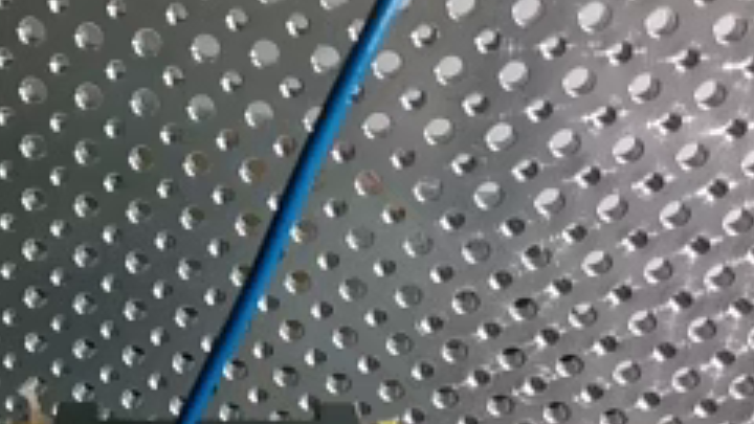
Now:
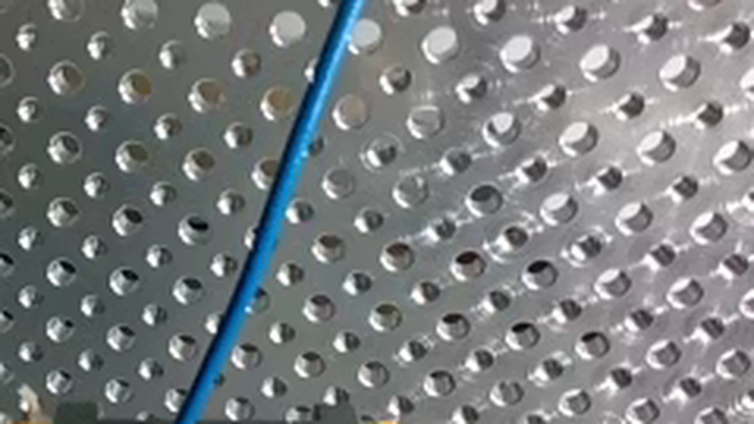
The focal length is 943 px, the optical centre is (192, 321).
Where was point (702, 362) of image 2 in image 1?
[717, 386]
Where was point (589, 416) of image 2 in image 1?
out of view
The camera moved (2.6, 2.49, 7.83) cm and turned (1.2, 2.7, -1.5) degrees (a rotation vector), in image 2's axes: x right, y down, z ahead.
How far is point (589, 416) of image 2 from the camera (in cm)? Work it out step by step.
Match in image 1: out of view, so can't triangulate
Depth ≈ 29.2 cm
